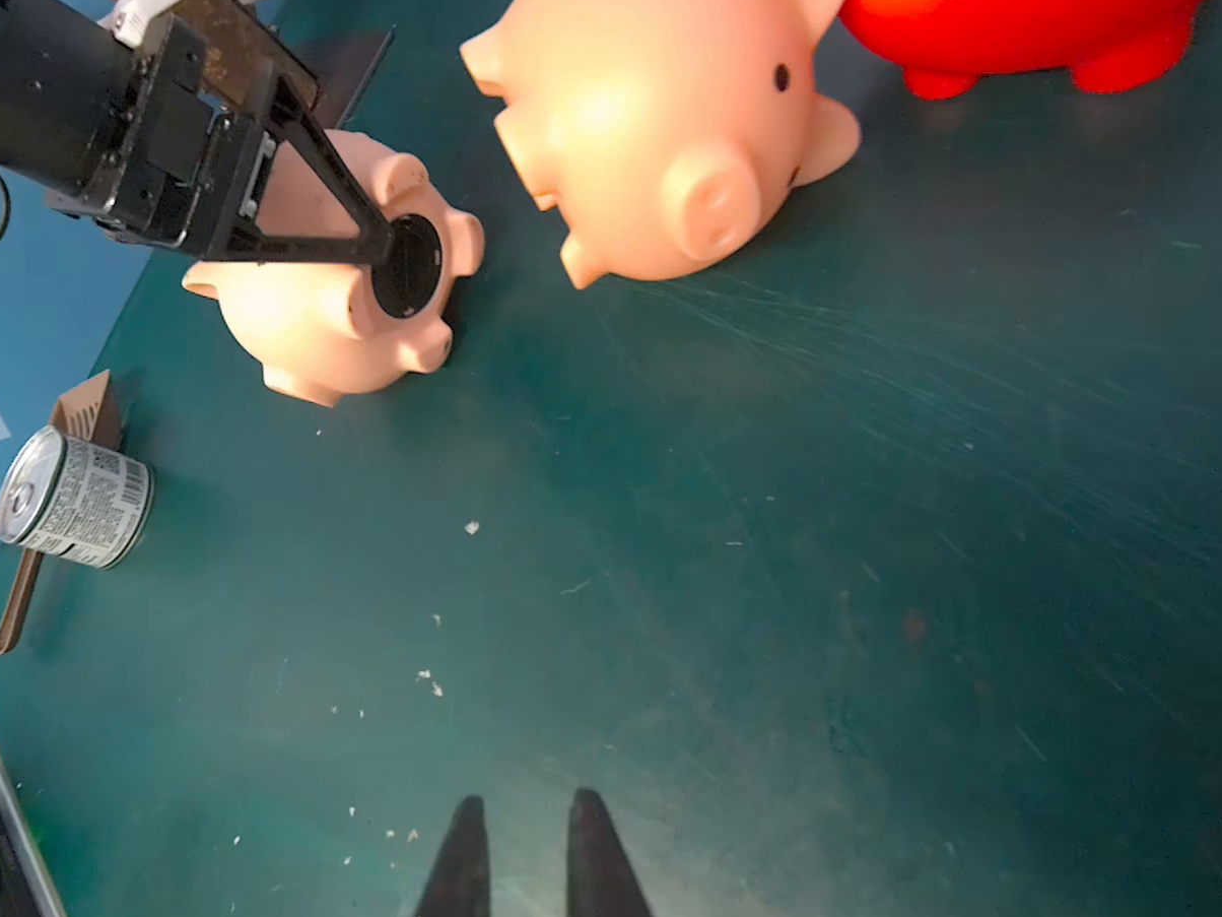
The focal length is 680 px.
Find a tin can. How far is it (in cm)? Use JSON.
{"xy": [75, 499], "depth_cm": 43.8}
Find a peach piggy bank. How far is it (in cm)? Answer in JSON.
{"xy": [664, 122], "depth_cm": 21.2}
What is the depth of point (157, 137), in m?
0.215
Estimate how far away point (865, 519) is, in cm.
21.1
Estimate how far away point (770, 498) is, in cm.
23.0
